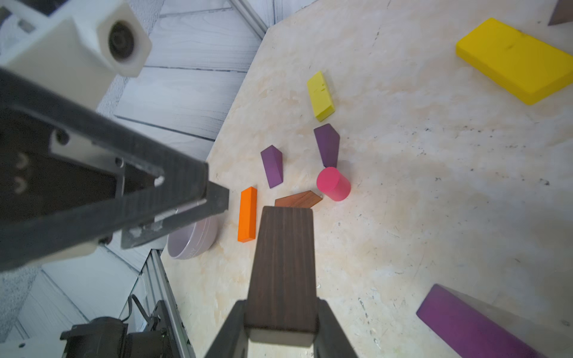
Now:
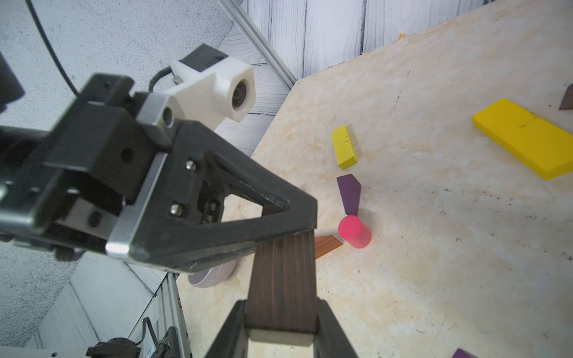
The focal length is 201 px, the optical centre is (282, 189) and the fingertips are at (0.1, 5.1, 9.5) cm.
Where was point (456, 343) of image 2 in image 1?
[433, 279]
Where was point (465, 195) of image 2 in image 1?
[446, 132]
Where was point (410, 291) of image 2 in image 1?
[389, 237]
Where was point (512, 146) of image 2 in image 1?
[496, 72]
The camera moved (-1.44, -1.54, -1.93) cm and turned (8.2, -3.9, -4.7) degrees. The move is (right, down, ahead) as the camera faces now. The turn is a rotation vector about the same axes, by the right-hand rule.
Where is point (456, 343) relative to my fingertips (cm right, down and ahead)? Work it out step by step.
In image 1: (433, 279)
Lens distortion: small
Corrected for the turn = (433, 279) rotated by (-8.2, 3.9, 4.7) degrees = (460, 338)
Shift in y = 338 − 343 = -5 px, too small to triangulate
Depth ≈ 16.2 cm
Right of the camera ≈ 14.1 cm
Down from the camera ≈ 11.6 cm
Offset = (right, down, depth) − fingertips = (14.1, 11.6, 16.2) − (0.1, 5.1, 9.5) = (14.0, 6.5, 6.7) cm
Would the fingertips close on that exact spot? no
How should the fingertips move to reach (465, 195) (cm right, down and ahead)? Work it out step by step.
In image 1: (446, 132)
Lens distortion: small, but non-square pixels can throw off triangulation
Depth ≈ 20.4 cm
Right of the camera = (x − centre x) × depth ÷ focal length = (465 − 282) × 20.4 ÷ 201 = 18.6 cm
Down from the camera = (y − centre y) × depth ÷ focal length = (195 − 189) × 20.4 ÷ 201 = 0.6 cm
Offset = (right, down, depth) − fingertips = (18.6, 0.6, 20.4) − (0.1, 5.1, 9.5) = (18.5, -4.5, 10.9) cm
Would the fingertips close on that exact spot? no
